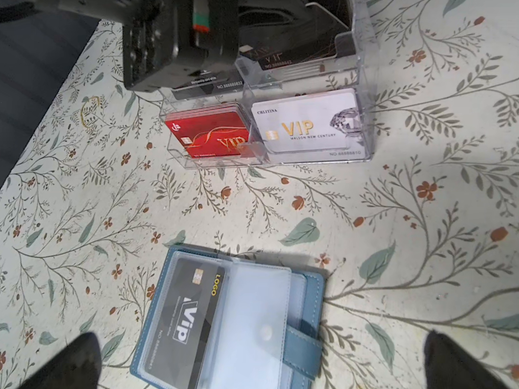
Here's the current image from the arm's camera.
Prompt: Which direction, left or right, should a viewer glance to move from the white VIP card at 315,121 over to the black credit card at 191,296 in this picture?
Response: Left

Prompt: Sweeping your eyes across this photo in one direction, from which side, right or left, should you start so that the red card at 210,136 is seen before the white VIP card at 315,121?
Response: Left

